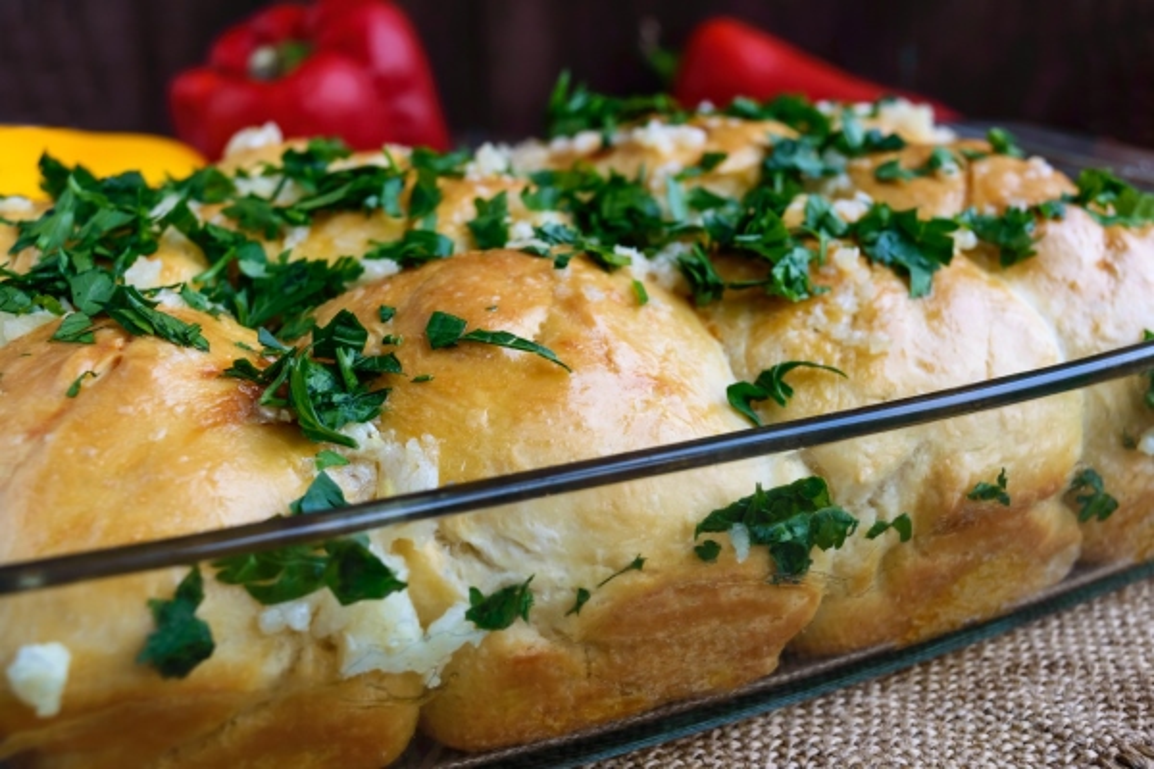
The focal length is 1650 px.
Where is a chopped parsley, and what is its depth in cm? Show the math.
Location: (312, 571)
Edge pixels: (218, 571), (404, 583)
Size in the image = √((404 - 218)² + (583 - 571)²) = 186 px
Actual size ≈ 2.6 cm
Distance = focal length × actual size / size in the image = 1650 × 2.6 / 186 = 23.1 cm
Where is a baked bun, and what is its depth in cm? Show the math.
Location: (574, 529)
Edge pixels: (489, 252), (647, 706)
Size in the image = √((647 - 489)² + (706 - 252)²) = 481 px
Actual size ≈ 7.5 cm
Distance = focal length × actual size / size in the image = 1650 × 7.5 / 481 = 25.7 cm
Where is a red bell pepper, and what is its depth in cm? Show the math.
Location: (766, 70)
Edge pixels: (683, 56), (958, 116)
Size in the image = √((958 - 683)² + (116 - 56)²) = 281 px
Actual size ≈ 9.9 cm
Distance = focal length × actual size / size in the image = 1650 × 9.9 / 281 = 58.1 cm
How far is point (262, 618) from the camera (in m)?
0.234
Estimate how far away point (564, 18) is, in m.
0.602
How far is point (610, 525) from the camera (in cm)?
24.8
